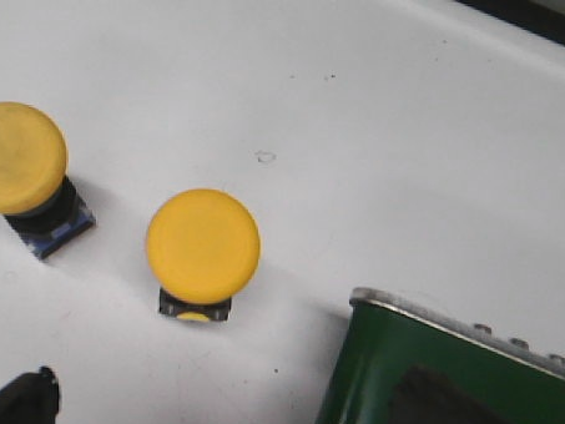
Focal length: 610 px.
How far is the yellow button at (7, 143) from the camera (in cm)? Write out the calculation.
Real size ≈ 3.8 cm
Opposite edges: (7, 102), (7, 213)
Apparent size = 213 - 102 = 111 px
Distance = focal length · real size / apparent size = 610 · 3.8 / 111 = 20.9 cm
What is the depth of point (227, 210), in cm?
20.4
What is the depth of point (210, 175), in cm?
28.4
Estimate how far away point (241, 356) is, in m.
0.269
